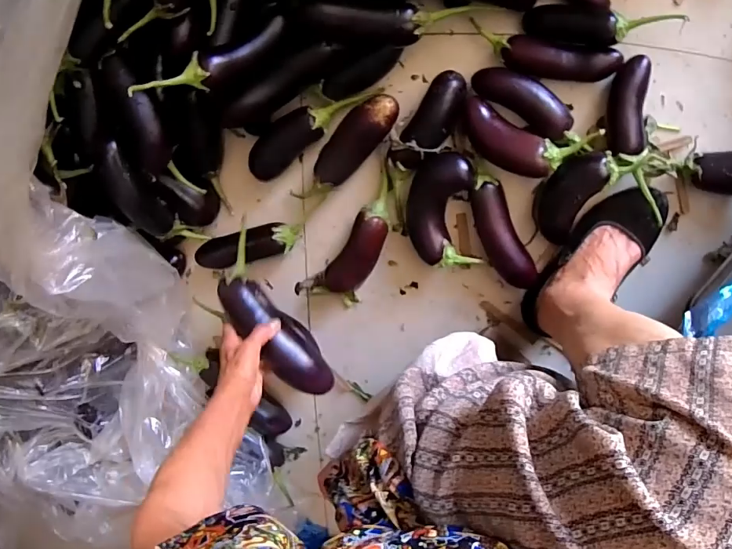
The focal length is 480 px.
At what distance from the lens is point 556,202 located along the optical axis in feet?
1.73

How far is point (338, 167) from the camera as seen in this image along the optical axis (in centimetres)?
61.5

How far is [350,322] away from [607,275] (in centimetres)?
38.0

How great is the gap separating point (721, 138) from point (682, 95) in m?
0.08

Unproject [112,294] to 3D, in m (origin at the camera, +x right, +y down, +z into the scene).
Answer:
(-0.335, 0.027, 0.572)

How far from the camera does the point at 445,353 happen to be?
1.728 feet

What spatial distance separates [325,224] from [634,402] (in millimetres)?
495

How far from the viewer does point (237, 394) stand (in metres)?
0.56

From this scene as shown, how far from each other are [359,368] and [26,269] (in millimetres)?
505

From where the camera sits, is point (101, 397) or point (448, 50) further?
point (101, 397)

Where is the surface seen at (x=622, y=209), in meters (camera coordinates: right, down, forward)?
(0.308, -0.079, 0.517)

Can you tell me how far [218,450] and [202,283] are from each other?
1.271ft

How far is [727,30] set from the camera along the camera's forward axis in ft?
1.39

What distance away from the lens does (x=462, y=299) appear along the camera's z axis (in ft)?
2.14

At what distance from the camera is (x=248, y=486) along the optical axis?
2.614ft

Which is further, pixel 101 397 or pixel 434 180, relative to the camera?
pixel 101 397

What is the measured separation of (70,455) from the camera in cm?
83.6

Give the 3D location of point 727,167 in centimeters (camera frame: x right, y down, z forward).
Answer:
(42.5, -12.6, 44.0)

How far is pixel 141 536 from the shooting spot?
35.8 centimetres

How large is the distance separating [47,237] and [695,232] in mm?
779

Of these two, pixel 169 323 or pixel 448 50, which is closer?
pixel 448 50
